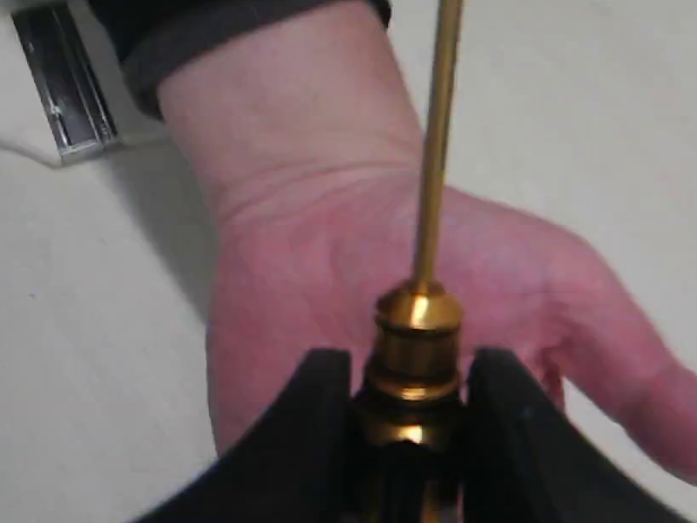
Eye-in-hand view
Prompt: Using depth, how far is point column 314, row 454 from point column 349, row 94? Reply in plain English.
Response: In the real scene, point column 314, row 454 and point column 349, row 94 are separated by 14.1 cm, point to point.

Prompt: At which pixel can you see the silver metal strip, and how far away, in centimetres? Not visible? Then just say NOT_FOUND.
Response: column 62, row 80, 41.7 cm

